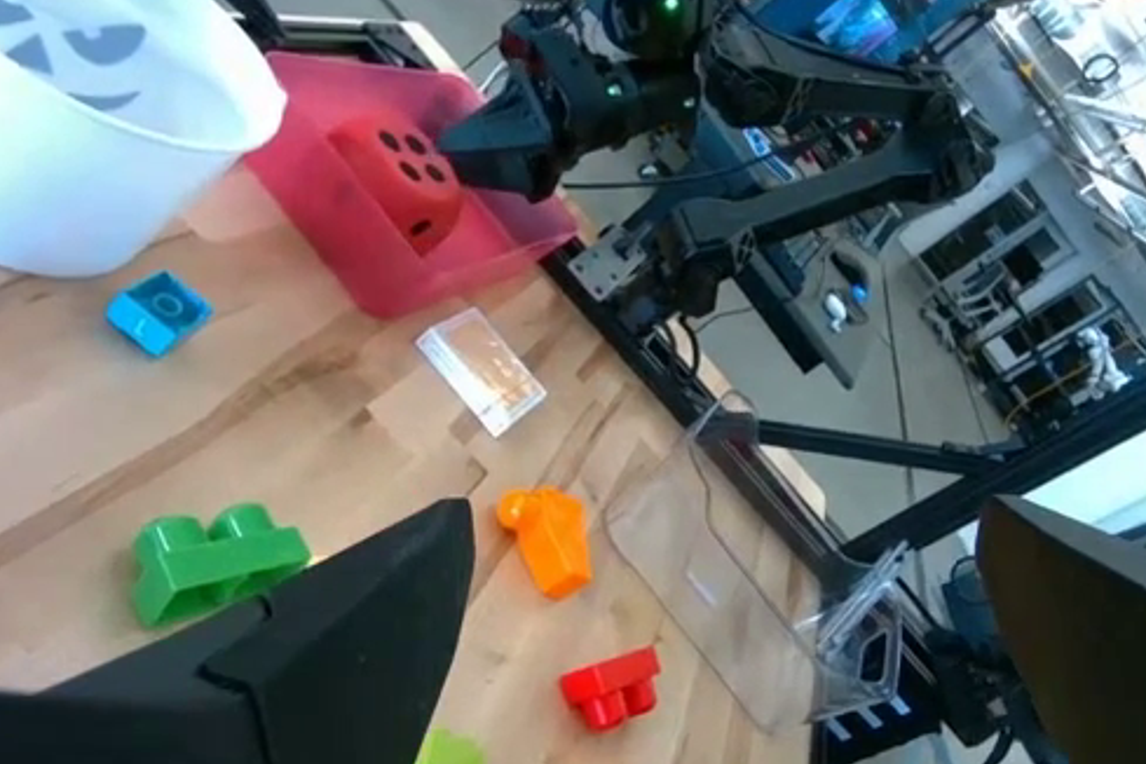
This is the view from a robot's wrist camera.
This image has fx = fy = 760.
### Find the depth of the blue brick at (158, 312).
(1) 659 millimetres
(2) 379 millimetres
(2) 379 millimetres

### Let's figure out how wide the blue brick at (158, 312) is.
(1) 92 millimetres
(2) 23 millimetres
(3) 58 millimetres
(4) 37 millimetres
(4) 37 millimetres

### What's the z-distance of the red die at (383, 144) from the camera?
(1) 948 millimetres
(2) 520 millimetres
(2) 520 millimetres

